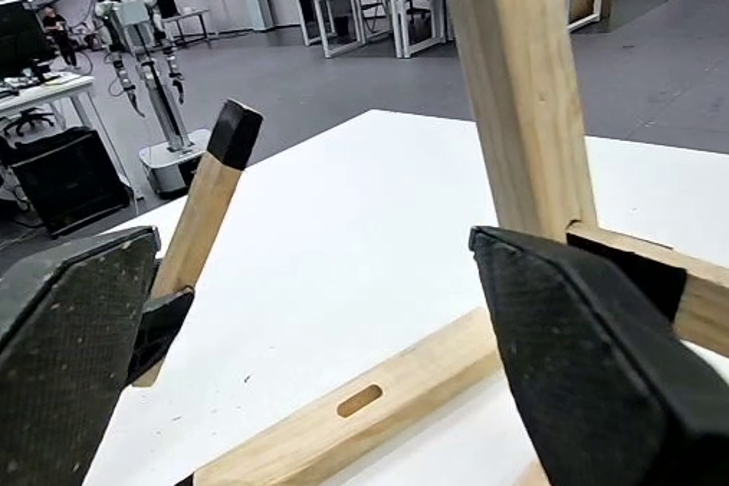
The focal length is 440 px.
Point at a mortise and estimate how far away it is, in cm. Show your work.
Location: (373, 393)
Edge pixels: (338, 414), (380, 388)
Apparent size = sqrt((380 - 338)^2 + (414 - 388)^2) = 49 px
True size ≈ 2.9 cm
Depth = focal length * true size / apparent size = 440 * 2.9 / 49 = 26.0 cm
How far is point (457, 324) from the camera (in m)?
0.289
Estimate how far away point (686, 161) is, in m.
0.424
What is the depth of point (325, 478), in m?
0.234
